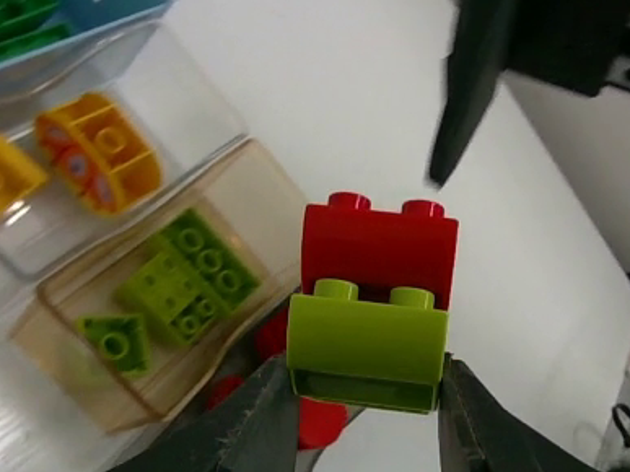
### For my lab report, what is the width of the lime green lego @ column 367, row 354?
1.2 inches

